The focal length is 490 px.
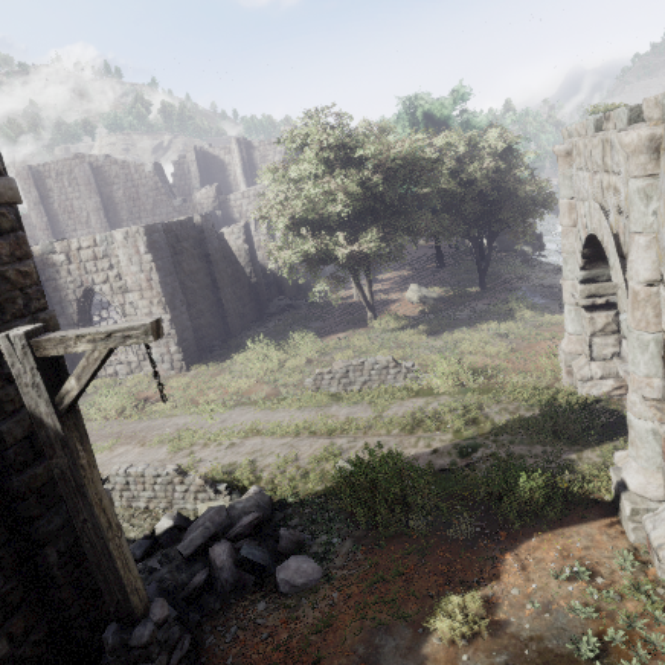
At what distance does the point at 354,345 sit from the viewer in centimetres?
1897

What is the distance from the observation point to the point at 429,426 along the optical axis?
11.2 metres

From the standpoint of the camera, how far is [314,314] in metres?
26.8

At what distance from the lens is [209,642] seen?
22.6 feet

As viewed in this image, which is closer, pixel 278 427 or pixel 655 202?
pixel 655 202

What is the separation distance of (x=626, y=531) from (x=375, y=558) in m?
3.73

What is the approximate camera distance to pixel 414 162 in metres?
18.1

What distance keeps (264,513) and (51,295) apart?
15576 millimetres

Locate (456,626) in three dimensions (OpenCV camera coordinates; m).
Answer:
(1.57, 3.66, 6.03)

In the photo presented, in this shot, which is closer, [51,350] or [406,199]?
[51,350]

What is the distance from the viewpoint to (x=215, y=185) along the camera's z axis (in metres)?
37.9

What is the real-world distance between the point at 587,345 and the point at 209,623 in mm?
9444

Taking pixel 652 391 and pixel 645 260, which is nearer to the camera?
pixel 645 260

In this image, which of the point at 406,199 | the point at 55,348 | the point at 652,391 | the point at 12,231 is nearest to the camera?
the point at 55,348

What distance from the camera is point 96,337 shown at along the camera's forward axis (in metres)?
4.73

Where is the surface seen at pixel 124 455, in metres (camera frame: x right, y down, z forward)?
(-5.50, 3.27, 13.45)

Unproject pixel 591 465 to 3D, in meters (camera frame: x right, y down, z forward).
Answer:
(4.66, 2.40, 8.50)

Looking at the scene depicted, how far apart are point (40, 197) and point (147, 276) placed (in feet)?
92.3

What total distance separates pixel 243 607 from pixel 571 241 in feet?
32.6

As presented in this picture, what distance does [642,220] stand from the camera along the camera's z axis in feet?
18.6

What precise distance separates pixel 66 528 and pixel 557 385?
1082 cm

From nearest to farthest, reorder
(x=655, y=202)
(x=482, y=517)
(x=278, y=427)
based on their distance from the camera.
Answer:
(x=655, y=202) → (x=482, y=517) → (x=278, y=427)

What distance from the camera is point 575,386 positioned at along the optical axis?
11862 millimetres
